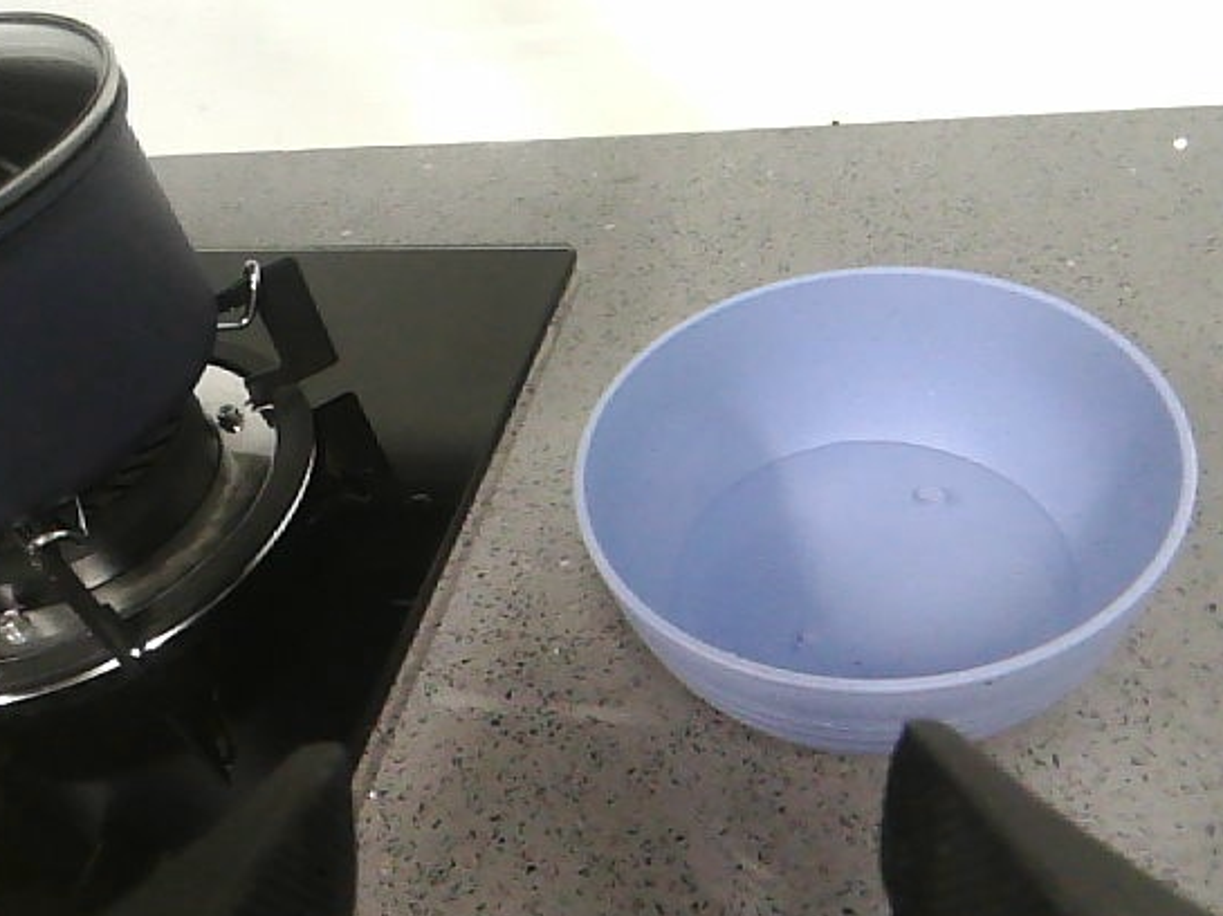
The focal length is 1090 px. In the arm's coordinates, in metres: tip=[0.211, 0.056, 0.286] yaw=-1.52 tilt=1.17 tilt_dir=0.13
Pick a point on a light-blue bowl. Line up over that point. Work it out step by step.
Light-blue bowl: pixel (885, 506)
Going straight down, the gripper lands: below the picture
Error right in the picture ≈ 0.058 m
Error up in the picture ≈ 0.181 m
Picture right, in the arm's axes = (cos(yaw), sin(yaw)) = (cos(-1.52), sin(-1.52)) = (0.051, -0.999)
Picture up, in the arm's axes = (-sin(yaw), cos(yaw)) = (0.999, 0.051)
Move = error right × picture right + error up × picture up = 0.058 × (0.051, -0.999) + 0.181 × (0.999, 0.051) = (0.184, -0.049) m
Target = tip + move = (0.211, 0.056) + (0.184, -0.049) = (0.395, 0.007) m
Distance to move = √(0.184² + (-0.049)²) = 0.190 m
Lined up already (within 0.02 m)? 0.190 ≥ 0.02, so no
